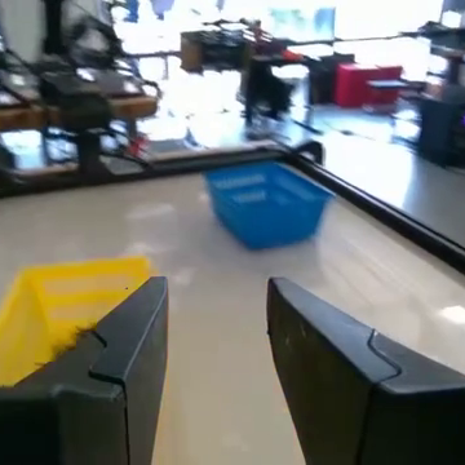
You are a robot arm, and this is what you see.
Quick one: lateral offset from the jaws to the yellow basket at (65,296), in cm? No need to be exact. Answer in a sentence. The left/right displacement of the yellow basket at (65,296) relative to the tool tip is 12 centimeters left.
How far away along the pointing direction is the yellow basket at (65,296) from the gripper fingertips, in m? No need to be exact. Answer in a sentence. The forward distance from the fingertips along the tool axis to the yellow basket at (65,296) is 0.23 meters.
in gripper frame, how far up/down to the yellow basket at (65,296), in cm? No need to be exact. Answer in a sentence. For the arm to point straight at the yellow basket at (65,296), its up/down shift in the tool frame is 13 centimeters down.
